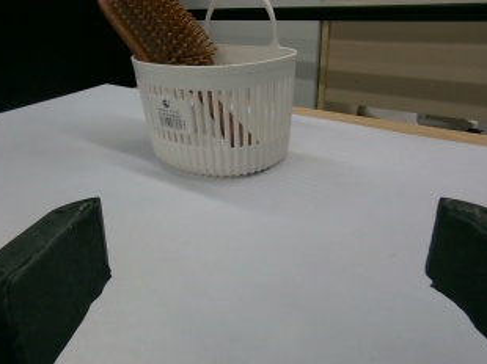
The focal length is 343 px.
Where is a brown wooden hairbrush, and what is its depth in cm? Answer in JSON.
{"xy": [159, 30], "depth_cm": 32.3}
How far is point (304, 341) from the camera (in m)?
0.167
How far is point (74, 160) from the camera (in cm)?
36.8
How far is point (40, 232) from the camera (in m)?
0.071
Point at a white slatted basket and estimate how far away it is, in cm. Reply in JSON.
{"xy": [220, 118], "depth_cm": 28.6}
